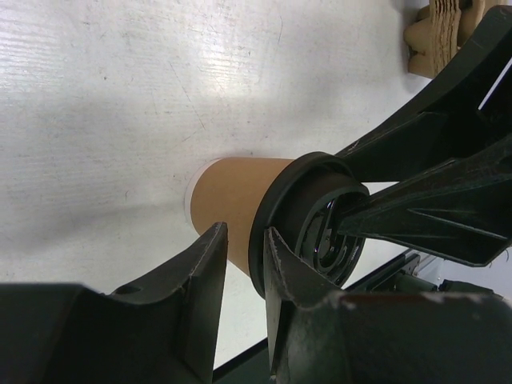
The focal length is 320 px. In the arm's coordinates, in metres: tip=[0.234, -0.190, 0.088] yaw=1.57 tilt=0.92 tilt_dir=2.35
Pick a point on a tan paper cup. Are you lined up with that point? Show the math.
Tan paper cup: at (226, 191)
Where the gripper would land, going straight down: (163, 194)
Offset right in the image ≈ 0.016 m
Offset up in the image ≈ 0.009 m
Image right, in the arm's axes = (cos(yaw), sin(yaw)) = (cos(1.57), sin(1.57)) = (0.001, 1.000)
Image up, in the arm's axes = (-sin(yaw), cos(yaw)) = (-1.000, 0.001)
Move = offset right × image right + offset up × image up = 0.016 × (0.001, 1.000) + 0.009 × (-1.000, 0.001) = (-0.009, 0.016) m
Target = tip + move = (0.234, -0.190) + (-0.009, 0.016) = (0.225, -0.174) m
Length of the move = √((-0.009)² + 0.016²) = 0.018 m
Lined up (within 0.02 m)? 0.018 < 0.02, so yes
